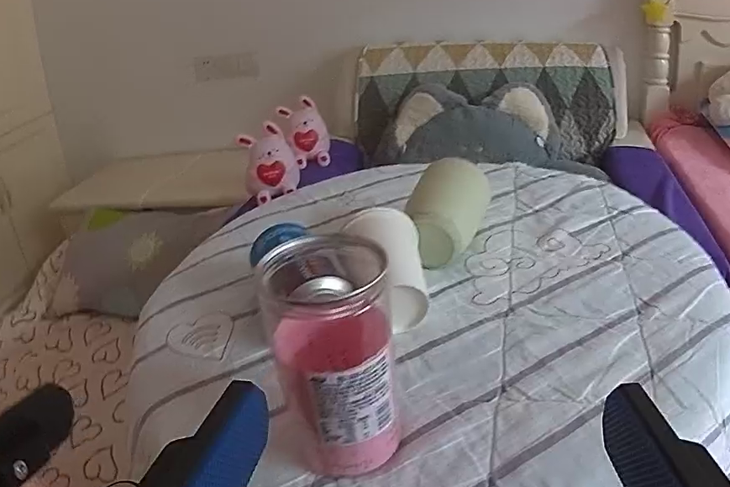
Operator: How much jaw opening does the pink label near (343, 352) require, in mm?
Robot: 56 millimetres
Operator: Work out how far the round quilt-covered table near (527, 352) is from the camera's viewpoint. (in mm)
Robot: 368 millimetres
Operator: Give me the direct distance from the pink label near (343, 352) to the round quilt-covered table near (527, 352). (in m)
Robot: 0.169 metres
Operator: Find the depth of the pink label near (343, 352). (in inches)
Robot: 9.6 inches
